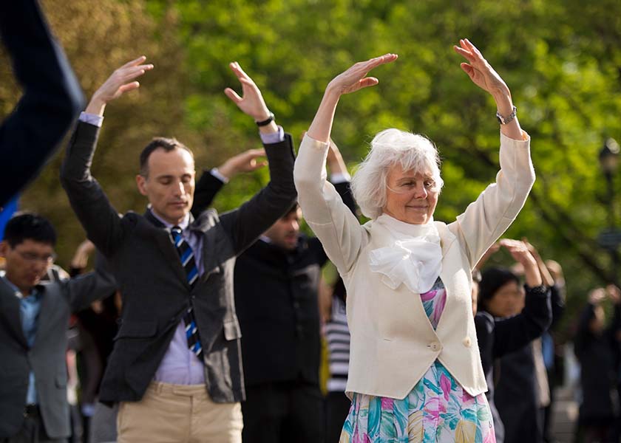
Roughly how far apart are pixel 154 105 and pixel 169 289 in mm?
31096

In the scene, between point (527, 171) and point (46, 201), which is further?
point (46, 201)

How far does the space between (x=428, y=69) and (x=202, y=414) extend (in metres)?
30.3

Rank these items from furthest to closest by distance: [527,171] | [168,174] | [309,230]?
[309,230], [168,174], [527,171]

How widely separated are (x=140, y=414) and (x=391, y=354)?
7.21 ft

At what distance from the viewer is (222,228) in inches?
468

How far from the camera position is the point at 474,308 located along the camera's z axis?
1143 centimetres

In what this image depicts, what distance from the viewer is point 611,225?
121 feet

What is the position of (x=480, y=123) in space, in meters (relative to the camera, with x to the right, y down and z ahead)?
(3.06, -1.77, 39.75)

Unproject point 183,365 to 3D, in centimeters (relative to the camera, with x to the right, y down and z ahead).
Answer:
(-64, 72, 1105)

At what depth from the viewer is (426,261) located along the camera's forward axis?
9352 mm

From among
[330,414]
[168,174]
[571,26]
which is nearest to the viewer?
[168,174]

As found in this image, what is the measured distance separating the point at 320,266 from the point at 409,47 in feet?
82.0

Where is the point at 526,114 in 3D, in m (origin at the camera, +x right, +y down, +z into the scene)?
(4.09, -2.04, 41.84)

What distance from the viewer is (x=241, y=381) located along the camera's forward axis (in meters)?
11.4

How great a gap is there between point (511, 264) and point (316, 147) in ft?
124

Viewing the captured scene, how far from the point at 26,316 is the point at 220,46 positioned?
35635 millimetres

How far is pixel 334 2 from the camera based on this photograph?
49594mm

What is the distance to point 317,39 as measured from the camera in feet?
158

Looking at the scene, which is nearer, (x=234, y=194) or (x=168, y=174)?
(x=168, y=174)

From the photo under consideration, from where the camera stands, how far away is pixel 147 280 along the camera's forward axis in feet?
37.0

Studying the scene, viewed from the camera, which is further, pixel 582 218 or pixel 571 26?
pixel 582 218

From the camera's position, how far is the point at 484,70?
30.5 feet
